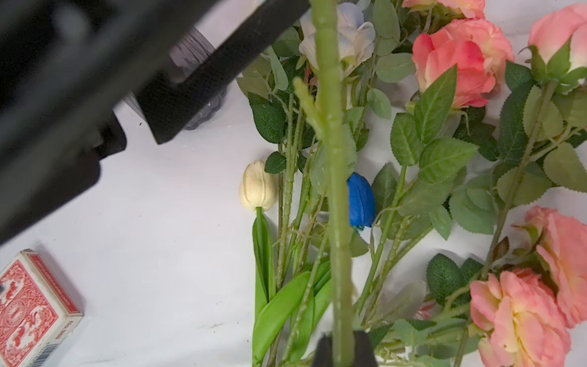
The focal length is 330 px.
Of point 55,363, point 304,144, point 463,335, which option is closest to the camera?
point 463,335

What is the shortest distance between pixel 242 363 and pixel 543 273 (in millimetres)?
247

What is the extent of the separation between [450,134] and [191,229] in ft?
0.87

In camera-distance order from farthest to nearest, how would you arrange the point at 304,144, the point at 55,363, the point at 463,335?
1. the point at 55,363
2. the point at 304,144
3. the point at 463,335

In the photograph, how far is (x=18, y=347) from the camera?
34.1cm

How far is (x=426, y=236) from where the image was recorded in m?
0.28

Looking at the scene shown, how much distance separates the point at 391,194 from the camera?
292mm

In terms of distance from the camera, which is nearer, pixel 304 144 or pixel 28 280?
pixel 304 144

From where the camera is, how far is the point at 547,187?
0.721ft

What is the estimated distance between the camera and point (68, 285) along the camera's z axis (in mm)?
370

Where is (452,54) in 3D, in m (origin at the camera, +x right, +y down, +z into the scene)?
(0.123, -0.093, 0.237)

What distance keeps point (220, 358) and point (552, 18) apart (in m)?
0.39

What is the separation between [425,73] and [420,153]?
61 mm

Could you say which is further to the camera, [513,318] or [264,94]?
[264,94]

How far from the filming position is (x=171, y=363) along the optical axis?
0.32 meters

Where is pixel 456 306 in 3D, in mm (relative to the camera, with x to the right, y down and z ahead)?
(123, 86, 236)

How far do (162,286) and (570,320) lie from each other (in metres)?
0.34

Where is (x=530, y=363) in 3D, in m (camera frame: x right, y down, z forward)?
(0.151, 0.107, 0.195)

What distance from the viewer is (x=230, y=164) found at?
0.36 meters

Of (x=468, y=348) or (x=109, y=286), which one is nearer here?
(x=468, y=348)

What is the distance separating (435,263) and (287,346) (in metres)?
0.13

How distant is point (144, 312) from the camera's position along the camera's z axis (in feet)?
1.11

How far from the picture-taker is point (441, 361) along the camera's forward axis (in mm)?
233
